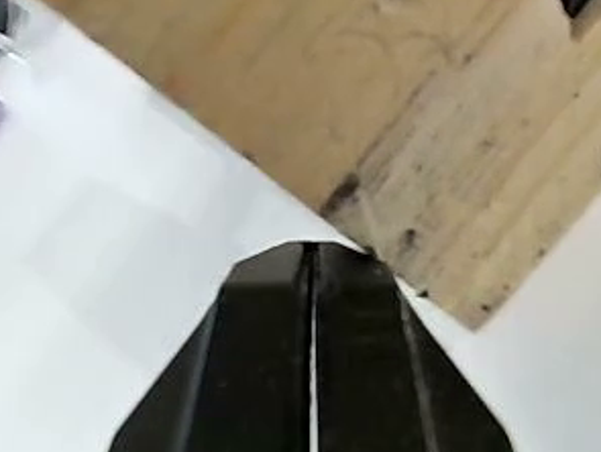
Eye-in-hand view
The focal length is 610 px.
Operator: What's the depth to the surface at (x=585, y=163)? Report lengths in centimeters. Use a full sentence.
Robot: The surface at (x=585, y=163) appears at a camera distance of 11.8 cm.
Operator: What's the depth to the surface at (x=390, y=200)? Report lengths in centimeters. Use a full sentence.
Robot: The surface at (x=390, y=200) appears at a camera distance of 8.8 cm.
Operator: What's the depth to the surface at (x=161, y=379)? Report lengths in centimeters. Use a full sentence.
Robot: The surface at (x=161, y=379) appears at a camera distance of 6.7 cm.
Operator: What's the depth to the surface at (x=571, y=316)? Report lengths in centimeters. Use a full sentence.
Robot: The surface at (x=571, y=316) appears at a camera distance of 12.2 cm.
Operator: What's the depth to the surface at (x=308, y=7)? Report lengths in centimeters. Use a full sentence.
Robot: The surface at (x=308, y=7) appears at a camera distance of 7.0 cm.
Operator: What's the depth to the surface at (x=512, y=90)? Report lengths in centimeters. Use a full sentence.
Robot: The surface at (x=512, y=90) appears at a camera distance of 9.2 cm.
